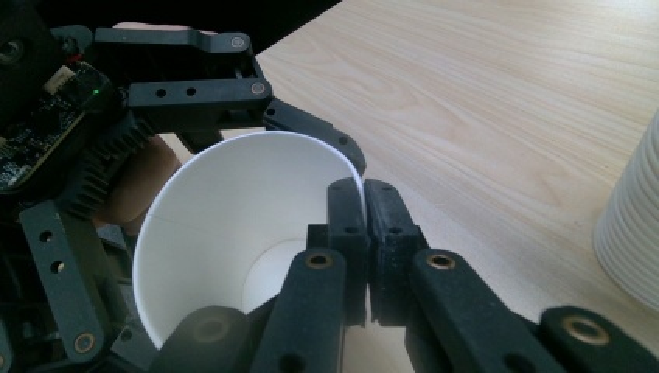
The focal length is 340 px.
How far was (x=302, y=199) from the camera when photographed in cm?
12.2

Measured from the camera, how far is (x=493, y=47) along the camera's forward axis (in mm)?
300

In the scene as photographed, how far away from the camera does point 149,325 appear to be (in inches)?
3.33

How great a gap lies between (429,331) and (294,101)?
0.306 metres

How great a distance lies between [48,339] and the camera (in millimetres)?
94

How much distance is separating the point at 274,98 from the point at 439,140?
0.533ft

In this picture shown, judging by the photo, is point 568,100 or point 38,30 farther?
point 568,100

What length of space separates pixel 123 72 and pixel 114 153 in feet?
0.107

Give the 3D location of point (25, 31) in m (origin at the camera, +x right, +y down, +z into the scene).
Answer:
(-0.085, -0.043, 0.094)

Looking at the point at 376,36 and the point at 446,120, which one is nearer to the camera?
the point at 446,120

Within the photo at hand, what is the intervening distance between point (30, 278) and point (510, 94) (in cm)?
29.6

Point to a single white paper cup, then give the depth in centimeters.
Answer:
(226,216), 10.8 centimeters

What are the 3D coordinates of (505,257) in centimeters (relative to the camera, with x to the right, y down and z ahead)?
(9.9, 4.0, 18.8)

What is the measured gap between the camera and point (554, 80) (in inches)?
10.02

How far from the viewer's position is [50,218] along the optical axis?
99 millimetres

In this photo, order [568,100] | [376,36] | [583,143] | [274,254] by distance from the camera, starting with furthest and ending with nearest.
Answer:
[376,36] → [568,100] → [583,143] → [274,254]

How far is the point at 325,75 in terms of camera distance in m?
0.356

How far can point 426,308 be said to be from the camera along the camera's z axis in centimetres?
6.3
